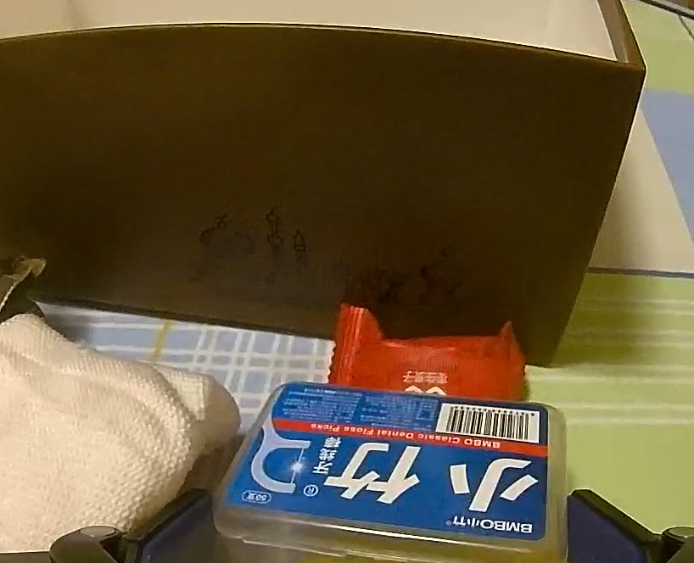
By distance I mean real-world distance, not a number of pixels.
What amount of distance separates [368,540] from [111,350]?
0.151 m

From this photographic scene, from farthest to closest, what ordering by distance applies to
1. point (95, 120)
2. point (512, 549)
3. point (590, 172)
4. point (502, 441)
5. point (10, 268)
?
1. point (10, 268)
2. point (95, 120)
3. point (590, 172)
4. point (502, 441)
5. point (512, 549)

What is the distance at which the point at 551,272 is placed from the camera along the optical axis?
0.185m

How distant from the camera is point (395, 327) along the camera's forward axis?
0.715ft

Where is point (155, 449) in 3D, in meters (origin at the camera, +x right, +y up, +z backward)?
(-0.045, -0.038, -0.140)

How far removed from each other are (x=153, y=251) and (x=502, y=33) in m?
0.269

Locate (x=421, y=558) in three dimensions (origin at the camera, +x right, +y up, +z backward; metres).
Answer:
(0.014, -0.055, -0.117)

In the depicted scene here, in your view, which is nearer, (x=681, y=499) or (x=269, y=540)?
(x=269, y=540)

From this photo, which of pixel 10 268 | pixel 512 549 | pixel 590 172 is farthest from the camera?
pixel 10 268

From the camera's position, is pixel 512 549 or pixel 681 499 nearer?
pixel 512 549

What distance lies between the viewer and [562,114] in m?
0.147

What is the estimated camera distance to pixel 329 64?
0.152 metres

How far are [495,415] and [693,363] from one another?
121 millimetres

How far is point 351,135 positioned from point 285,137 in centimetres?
1.8

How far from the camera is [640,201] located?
283 millimetres

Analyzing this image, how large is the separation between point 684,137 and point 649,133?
0.075ft

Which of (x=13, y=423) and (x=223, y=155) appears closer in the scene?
(x=13, y=423)

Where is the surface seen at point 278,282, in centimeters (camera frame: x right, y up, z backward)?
(-2.3, 0.0, -21.4)

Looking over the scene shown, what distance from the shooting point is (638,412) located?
20.1 cm

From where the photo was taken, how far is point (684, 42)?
424 mm

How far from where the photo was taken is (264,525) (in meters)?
0.123

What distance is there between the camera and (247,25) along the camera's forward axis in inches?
5.84
